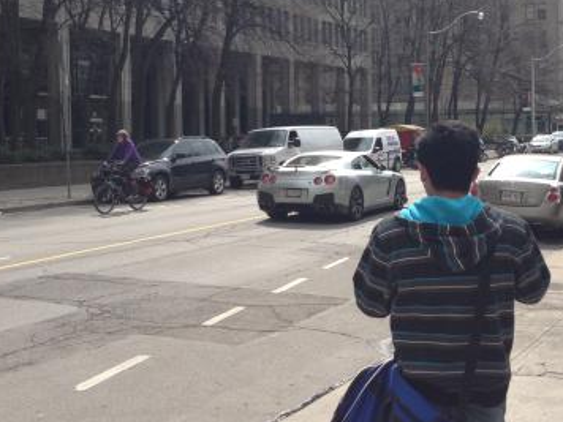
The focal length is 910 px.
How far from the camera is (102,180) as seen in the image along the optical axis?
868 inches

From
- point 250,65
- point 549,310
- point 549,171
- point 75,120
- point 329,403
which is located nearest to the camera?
point 329,403

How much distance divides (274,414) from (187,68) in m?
38.5

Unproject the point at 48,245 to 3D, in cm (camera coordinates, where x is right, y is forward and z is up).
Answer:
(-371, 1504, -55)

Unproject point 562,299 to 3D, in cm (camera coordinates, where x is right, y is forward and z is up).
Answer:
(299, 957, -95)

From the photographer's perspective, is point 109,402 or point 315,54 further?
point 315,54

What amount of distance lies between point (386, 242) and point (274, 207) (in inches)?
604

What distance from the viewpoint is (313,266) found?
1256cm

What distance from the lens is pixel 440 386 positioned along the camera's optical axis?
113 inches

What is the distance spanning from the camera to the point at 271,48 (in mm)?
60406

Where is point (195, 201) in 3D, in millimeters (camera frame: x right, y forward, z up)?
(-2285, 24680, 261)

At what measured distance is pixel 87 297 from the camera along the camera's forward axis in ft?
33.3

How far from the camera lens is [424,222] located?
288 centimetres

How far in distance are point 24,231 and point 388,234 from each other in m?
15.8

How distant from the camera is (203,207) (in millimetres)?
22263

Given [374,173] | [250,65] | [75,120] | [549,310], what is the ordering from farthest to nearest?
1. [250,65]
2. [75,120]
3. [374,173]
4. [549,310]

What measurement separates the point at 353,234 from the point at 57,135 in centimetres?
3411

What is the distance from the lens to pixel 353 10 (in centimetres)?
6100

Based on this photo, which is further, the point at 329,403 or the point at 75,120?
the point at 75,120

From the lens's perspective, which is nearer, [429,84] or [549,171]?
[549,171]

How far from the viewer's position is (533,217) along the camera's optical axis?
15060mm

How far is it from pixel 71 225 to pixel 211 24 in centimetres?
2590

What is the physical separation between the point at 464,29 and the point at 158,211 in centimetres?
4790
